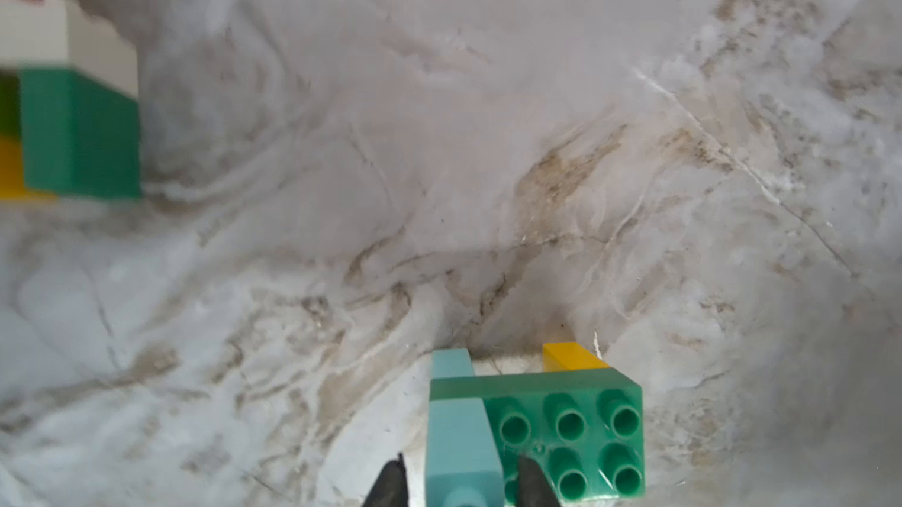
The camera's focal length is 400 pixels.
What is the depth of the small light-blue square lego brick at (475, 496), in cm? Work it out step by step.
True span ≈ 1.5 cm
Edge pixels: (426, 498), (503, 496)
Span in the image = √((503 - 426)² + (498 - 496)²) = 77 px
Distance from the camera = focal length · true span / span in the image = 400 · 1.5 / 77 = 7.8 cm
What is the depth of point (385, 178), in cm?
17.2
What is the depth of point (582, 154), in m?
0.18
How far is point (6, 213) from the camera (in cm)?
16.3
